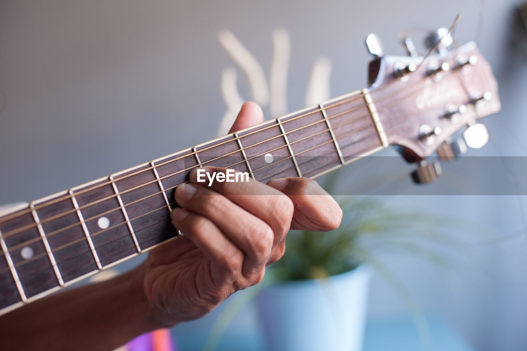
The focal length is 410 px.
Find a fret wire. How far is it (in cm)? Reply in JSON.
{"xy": [46, 245], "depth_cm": 23.0}
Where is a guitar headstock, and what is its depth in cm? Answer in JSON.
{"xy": [432, 100], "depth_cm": 32.4}
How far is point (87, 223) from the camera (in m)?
0.238
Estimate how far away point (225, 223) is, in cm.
23.4
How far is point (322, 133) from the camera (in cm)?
28.6
